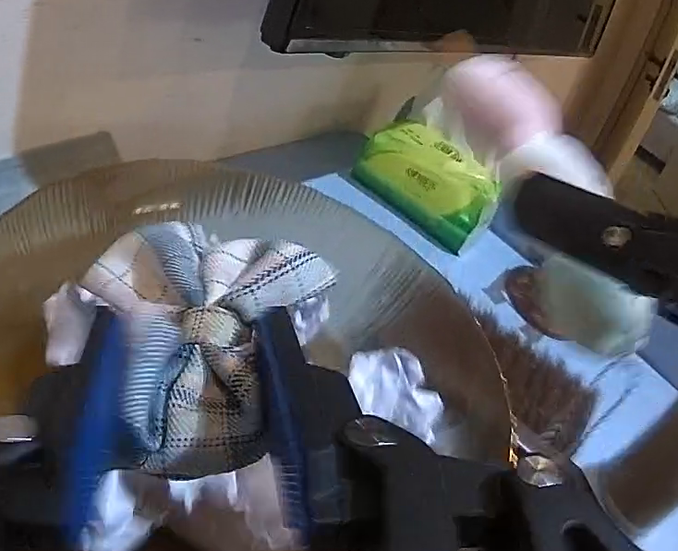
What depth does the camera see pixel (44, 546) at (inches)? Around 2.5in.
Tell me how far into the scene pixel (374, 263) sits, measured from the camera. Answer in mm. Around 350mm.
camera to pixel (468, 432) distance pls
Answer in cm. Around 28.2cm.
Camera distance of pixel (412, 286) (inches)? Around 13.4in.
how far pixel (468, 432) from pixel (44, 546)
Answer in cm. Around 24.6cm.
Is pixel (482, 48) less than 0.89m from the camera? Yep.
